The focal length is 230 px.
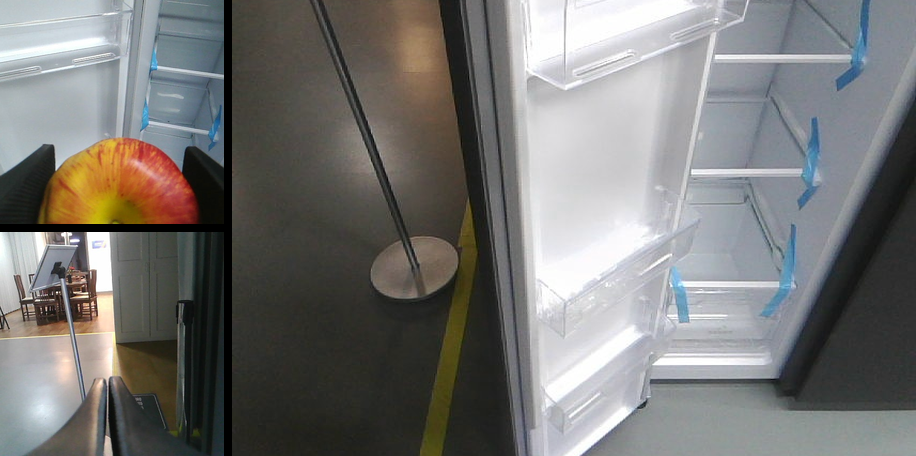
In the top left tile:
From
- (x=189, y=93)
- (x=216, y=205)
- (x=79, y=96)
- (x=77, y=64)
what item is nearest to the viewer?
(x=216, y=205)

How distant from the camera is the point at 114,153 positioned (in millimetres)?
98

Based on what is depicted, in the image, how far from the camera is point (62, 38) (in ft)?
1.371

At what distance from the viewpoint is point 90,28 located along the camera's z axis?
0.431 meters

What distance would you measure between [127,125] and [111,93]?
0.175 m

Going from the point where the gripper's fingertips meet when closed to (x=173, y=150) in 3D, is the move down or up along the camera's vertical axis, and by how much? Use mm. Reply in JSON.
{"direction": "down", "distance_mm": 189}

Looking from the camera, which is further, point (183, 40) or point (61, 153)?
point (183, 40)

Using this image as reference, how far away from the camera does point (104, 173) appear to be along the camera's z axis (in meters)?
0.093

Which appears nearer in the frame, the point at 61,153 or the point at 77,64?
the point at 77,64

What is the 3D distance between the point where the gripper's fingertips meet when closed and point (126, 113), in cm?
53.5

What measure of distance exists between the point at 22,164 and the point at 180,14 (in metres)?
1.026

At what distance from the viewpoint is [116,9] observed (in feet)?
1.361

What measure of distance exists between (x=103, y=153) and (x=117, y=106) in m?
0.454

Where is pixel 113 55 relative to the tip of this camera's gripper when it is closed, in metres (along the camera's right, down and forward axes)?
(-0.002, -0.128, 0.290)

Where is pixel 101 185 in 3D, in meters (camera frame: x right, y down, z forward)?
(-0.004, 0.029, 0.092)

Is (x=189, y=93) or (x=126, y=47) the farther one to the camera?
(x=189, y=93)

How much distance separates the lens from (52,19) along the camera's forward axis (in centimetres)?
39.8

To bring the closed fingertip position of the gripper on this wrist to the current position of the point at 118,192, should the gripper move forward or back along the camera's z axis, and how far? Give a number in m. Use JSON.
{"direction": "back", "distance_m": 0.030}

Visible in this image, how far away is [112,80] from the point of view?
0.520 metres

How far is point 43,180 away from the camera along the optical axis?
103 mm

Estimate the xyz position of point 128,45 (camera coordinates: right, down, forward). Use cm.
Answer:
(2.9, -12.1, 41.3)

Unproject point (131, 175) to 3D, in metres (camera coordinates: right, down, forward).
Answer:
(0.008, 0.025, 0.093)

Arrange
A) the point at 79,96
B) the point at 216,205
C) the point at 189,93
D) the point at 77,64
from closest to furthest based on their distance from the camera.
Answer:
the point at 216,205
the point at 77,64
the point at 79,96
the point at 189,93

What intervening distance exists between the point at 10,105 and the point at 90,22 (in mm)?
226

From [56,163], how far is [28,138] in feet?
0.424

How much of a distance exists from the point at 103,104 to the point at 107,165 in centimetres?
48.1

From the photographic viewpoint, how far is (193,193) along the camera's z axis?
0.334 feet
